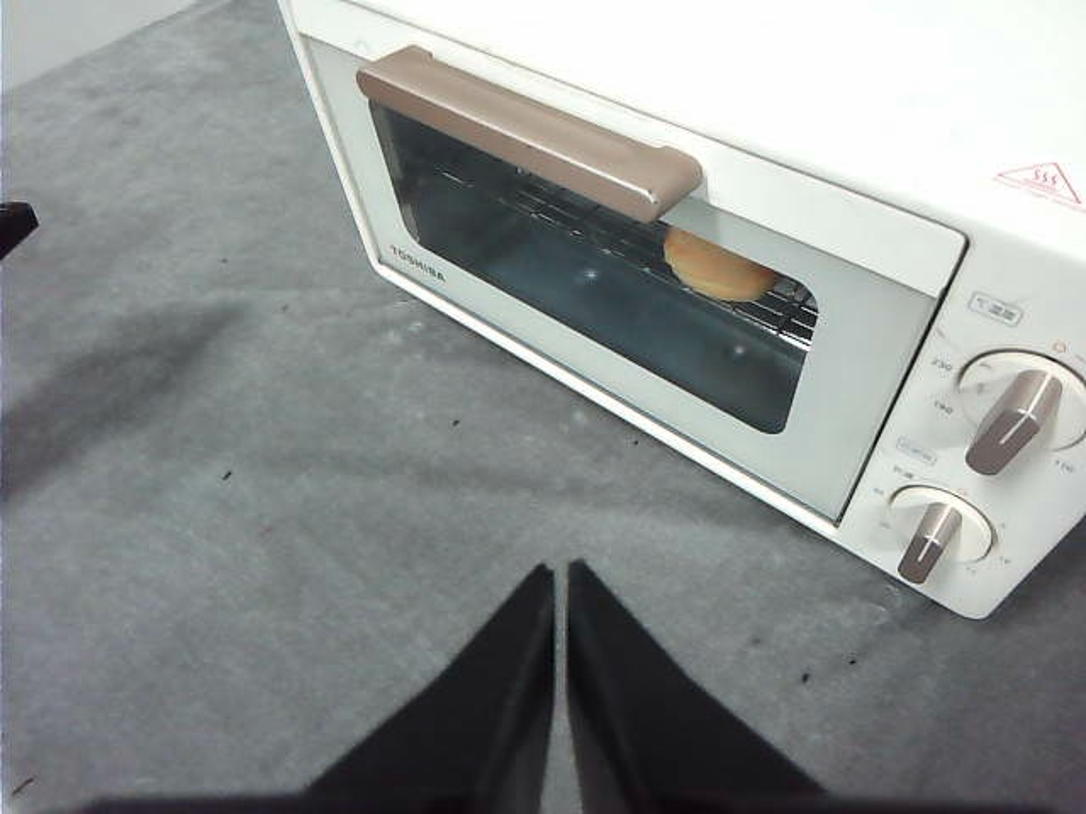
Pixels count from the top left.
What's the grasp width for the handle located at column 638, row 178?

0.9 in.

